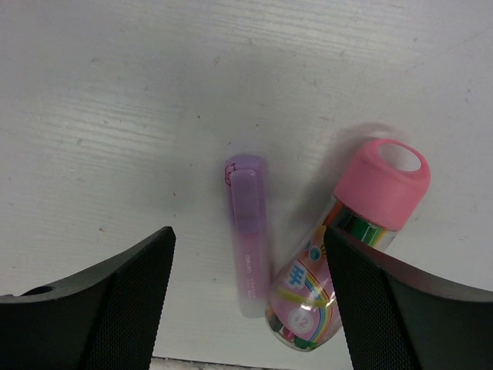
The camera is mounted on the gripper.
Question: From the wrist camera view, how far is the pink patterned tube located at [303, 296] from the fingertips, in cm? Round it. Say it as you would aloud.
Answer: Six centimetres.

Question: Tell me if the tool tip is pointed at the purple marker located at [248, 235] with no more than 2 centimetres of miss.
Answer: No.

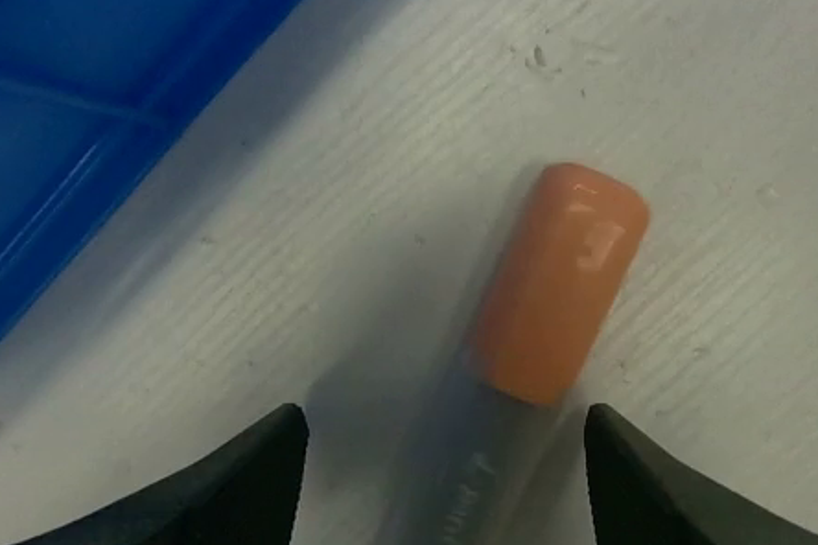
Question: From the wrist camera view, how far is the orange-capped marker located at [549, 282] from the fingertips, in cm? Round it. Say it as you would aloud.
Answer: Four centimetres.

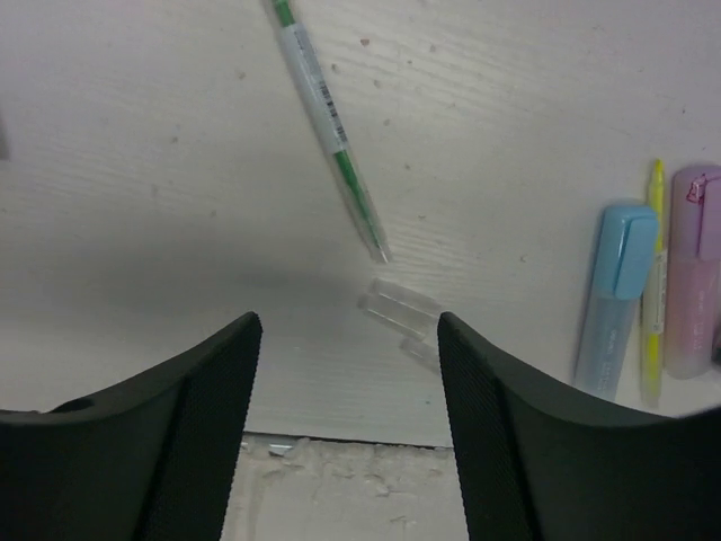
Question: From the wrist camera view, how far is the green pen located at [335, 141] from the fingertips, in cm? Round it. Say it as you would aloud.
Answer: Nine centimetres.

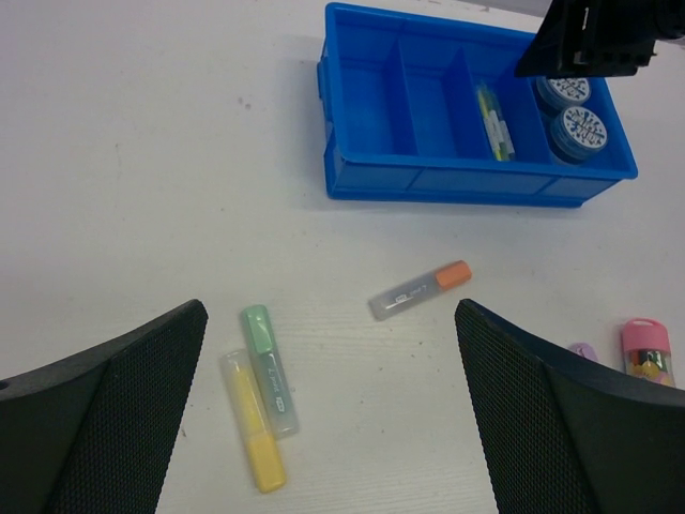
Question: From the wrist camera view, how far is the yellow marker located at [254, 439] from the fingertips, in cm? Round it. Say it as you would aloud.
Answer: Twenty-four centimetres.

